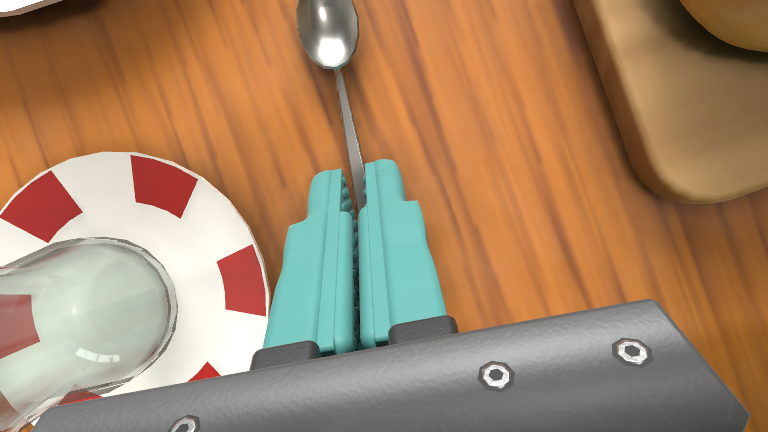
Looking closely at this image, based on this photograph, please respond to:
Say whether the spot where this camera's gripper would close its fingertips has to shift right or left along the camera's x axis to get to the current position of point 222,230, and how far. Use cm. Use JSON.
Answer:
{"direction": "left", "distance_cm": 4.7}

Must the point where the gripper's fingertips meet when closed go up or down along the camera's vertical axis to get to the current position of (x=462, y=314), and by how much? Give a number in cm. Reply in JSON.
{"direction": "down", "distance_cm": 4.0}

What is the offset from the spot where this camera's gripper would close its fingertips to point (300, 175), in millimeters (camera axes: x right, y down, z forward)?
(-23, -9, 8)

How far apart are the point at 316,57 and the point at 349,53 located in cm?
1.1

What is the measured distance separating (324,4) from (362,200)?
6.9 centimetres

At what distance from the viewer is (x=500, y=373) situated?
59 mm

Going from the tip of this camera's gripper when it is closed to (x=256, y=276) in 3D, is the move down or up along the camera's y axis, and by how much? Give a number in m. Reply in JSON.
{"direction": "down", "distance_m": 0.025}

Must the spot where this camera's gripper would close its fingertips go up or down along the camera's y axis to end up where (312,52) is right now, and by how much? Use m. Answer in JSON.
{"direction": "up", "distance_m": 0.050}

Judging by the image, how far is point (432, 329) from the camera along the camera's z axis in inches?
3.11

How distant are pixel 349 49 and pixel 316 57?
0.011 m

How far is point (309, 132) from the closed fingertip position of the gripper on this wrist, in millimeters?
32

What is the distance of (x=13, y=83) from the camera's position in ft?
0.543

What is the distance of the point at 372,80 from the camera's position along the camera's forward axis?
15.9 centimetres

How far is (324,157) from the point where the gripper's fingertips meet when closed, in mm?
22

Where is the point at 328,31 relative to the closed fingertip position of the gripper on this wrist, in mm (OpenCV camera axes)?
(-12, -59, 4)

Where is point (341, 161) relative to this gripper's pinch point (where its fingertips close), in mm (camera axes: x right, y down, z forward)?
(-8, -14, 7)

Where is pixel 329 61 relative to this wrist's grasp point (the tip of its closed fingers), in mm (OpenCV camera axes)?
(-11, -47, -1)

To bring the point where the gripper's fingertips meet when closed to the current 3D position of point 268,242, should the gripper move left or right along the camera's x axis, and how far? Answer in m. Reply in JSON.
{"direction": "left", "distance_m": 0.034}

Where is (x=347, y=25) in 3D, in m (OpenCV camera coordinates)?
(-0.013, -0.065, 0.155)

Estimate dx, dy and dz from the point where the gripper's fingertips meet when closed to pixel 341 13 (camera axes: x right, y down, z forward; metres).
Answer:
(-0.007, -0.065, 0.002)
